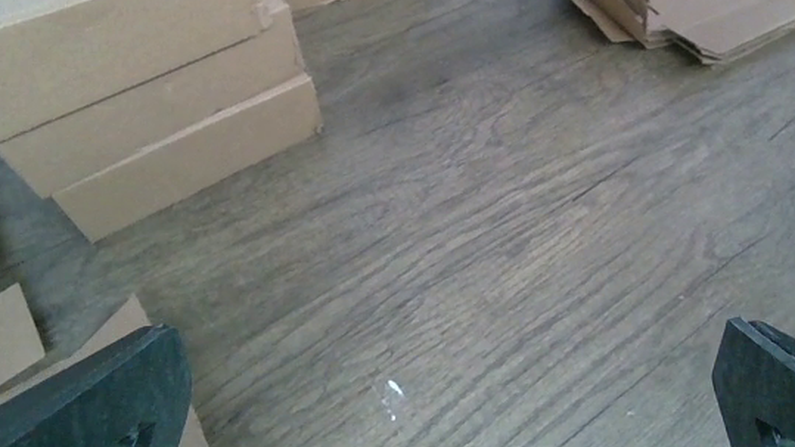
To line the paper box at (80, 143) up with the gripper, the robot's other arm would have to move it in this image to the right.
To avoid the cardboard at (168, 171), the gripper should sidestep right.
